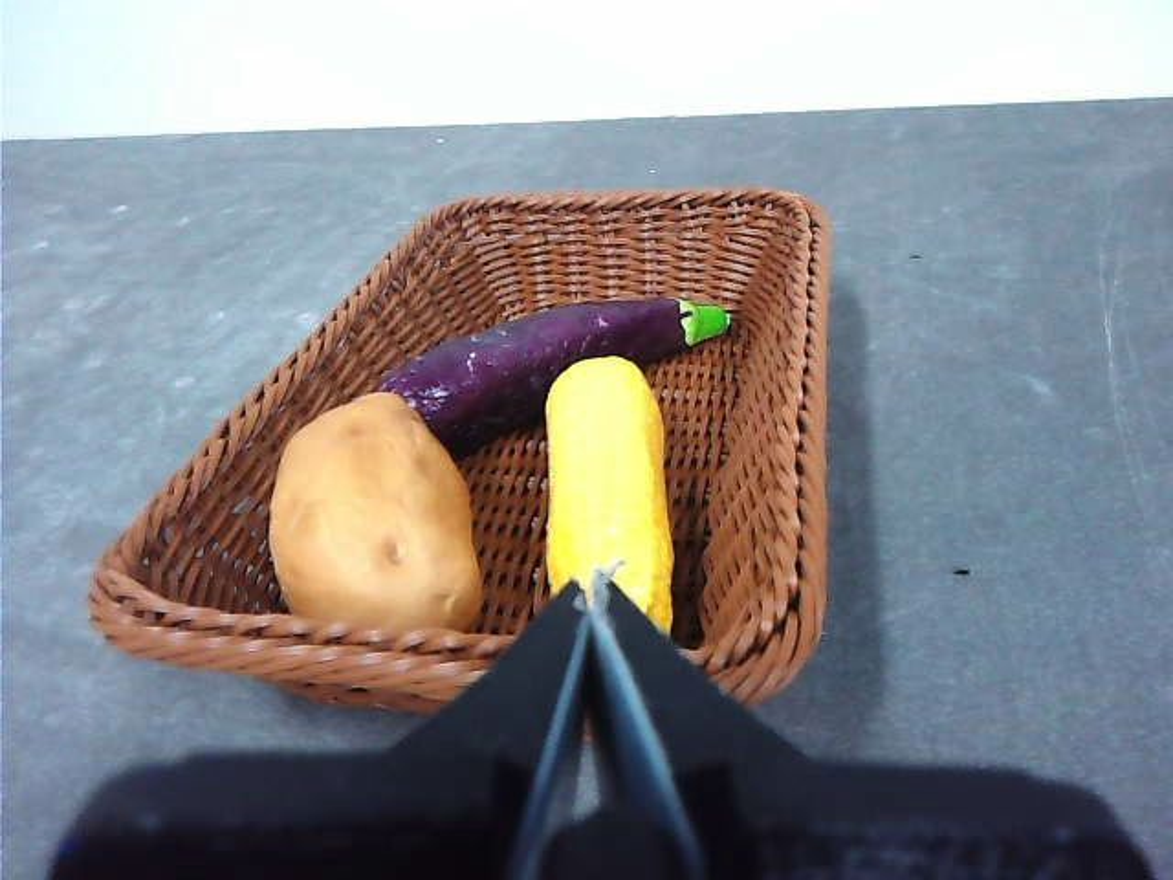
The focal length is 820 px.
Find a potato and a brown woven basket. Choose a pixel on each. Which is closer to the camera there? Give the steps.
Potato: at (372, 512), depth ≈ 22.6 cm
Brown woven basket: at (746, 266), depth ≈ 38.3 cm
Depths: 22.6 < 38.3
Closer to the camera: potato
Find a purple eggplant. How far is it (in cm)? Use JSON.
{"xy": [479, 385], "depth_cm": 30.5}
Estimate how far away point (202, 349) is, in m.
0.44
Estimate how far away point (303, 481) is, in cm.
23.7
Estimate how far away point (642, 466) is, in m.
0.26
